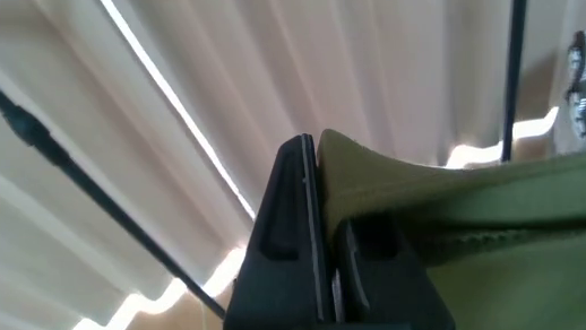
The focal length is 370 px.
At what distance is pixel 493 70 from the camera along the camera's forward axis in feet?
3.160

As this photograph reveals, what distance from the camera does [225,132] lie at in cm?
86.5

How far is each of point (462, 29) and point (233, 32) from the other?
0.531 metres

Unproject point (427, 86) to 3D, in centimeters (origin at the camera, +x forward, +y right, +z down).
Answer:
(93.9, 34.2, -20.0)

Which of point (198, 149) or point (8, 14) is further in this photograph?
point (198, 149)

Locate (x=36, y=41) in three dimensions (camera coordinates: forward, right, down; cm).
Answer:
(63.4, -45.0, -21.8)

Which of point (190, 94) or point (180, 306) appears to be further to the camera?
point (180, 306)

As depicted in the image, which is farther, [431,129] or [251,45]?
[431,129]

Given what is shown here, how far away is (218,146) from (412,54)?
509 millimetres

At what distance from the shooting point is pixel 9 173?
0.776m

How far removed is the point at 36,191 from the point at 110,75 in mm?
345

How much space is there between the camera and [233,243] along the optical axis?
113.7cm

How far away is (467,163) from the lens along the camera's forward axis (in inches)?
45.56

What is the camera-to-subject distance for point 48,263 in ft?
3.192

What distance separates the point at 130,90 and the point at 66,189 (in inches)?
12.14

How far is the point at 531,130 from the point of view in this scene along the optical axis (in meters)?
1.148

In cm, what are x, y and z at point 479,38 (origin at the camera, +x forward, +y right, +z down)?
(88.7, 44.9, -30.5)

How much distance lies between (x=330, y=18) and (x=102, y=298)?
1.024 metres

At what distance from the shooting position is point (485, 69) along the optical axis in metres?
0.955

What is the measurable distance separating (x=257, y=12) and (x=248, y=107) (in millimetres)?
213

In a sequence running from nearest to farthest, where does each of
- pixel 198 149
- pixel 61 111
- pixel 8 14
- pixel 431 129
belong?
pixel 8 14
pixel 61 111
pixel 198 149
pixel 431 129

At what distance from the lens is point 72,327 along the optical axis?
45.38 inches

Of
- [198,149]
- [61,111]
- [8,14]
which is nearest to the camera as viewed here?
[8,14]
